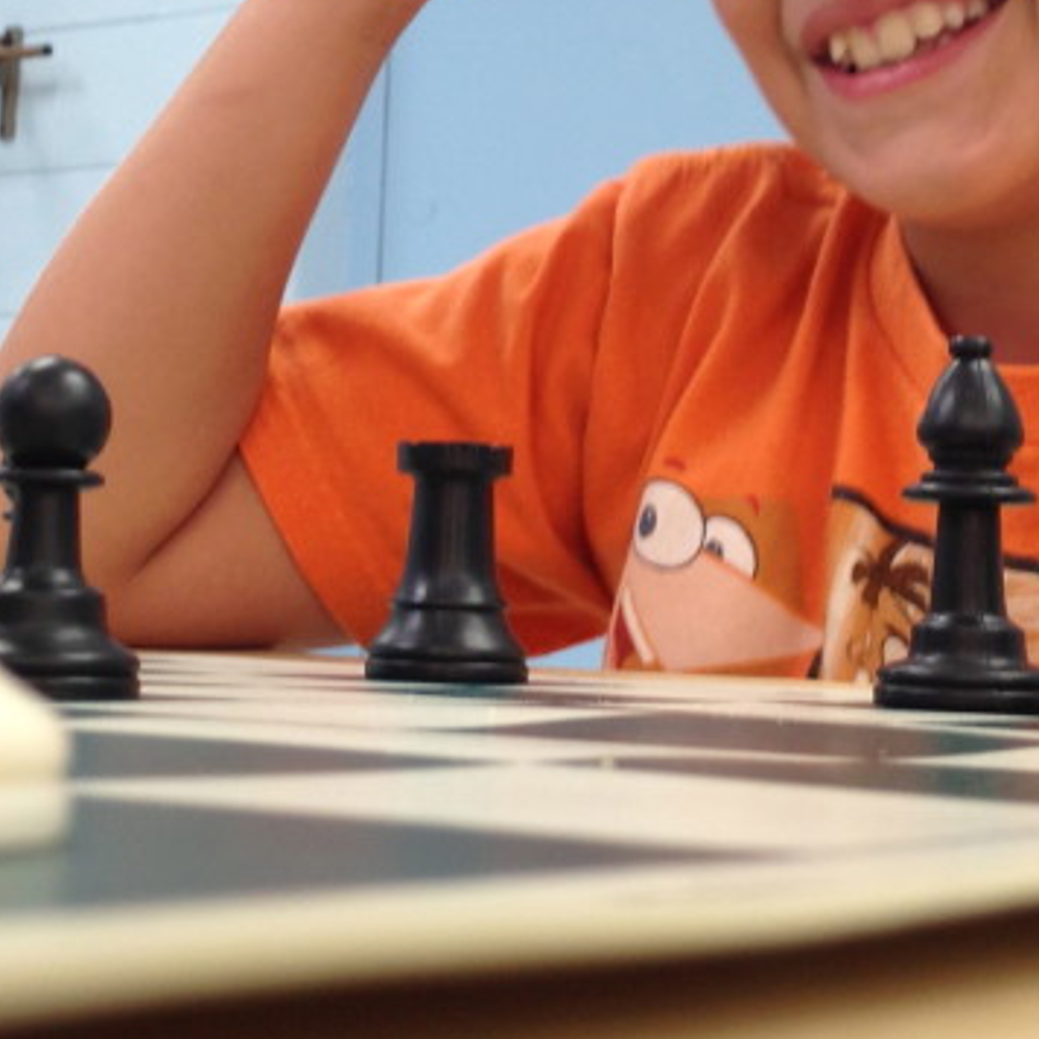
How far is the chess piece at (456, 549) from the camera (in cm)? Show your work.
Edges: (447, 440), (445, 687)
Actual span ≈ 8.3 cm
Span in pixels = √((447 − 445)² + (687 − 440)²) = 247 px
Focal length ≈ 2570 px
Distance from the camera = focal length × actual span ÷ span in pixels = 2570 × 8.3 ÷ 247 = 86.4 cm
